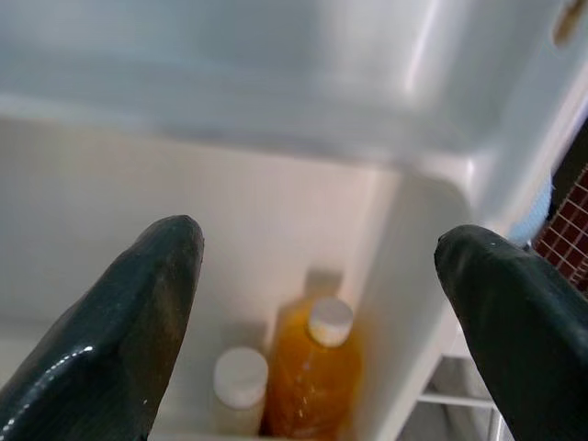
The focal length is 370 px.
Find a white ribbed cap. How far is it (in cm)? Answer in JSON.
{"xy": [240, 381], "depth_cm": 25.5}
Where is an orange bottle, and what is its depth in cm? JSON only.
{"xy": [315, 367], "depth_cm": 25.2}
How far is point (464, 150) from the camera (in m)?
0.151
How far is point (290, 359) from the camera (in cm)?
25.6
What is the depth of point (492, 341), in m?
0.077
